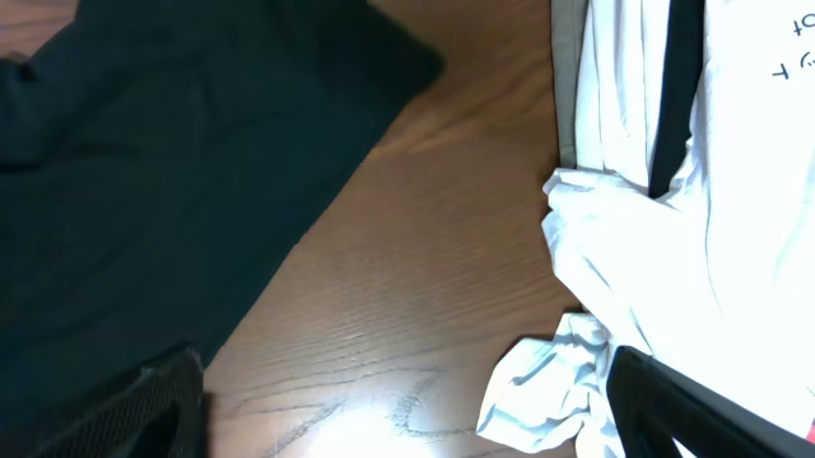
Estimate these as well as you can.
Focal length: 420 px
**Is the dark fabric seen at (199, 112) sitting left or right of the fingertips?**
Left

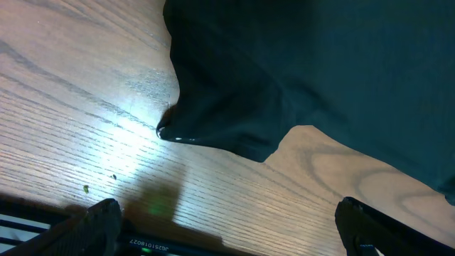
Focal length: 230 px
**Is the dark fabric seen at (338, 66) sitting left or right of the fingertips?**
Right

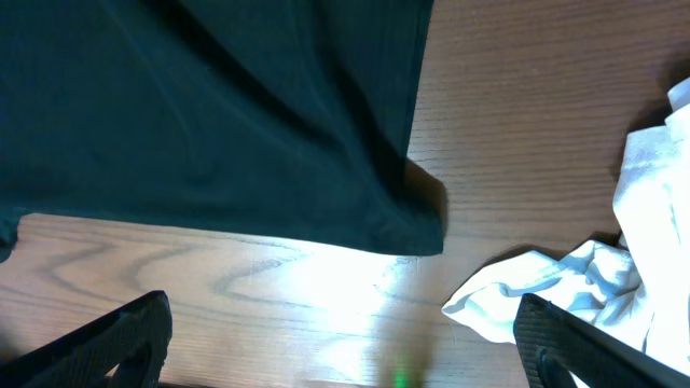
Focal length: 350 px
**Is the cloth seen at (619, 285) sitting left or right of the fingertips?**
Right

